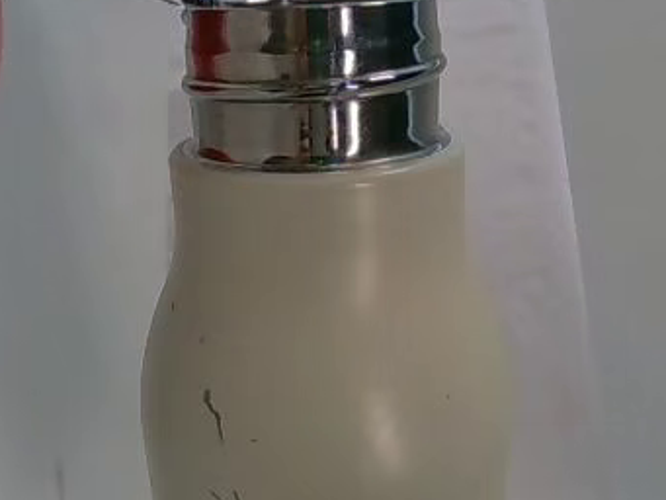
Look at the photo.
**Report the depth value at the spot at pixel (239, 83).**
Around 11.4 centimetres.

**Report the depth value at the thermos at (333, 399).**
Around 11.7 centimetres.

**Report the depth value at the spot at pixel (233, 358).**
Around 12.0 centimetres.

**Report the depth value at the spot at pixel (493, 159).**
Around 61.3 centimetres.

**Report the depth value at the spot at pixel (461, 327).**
Around 12.8 centimetres.

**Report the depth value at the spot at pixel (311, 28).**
Around 11.0 centimetres.

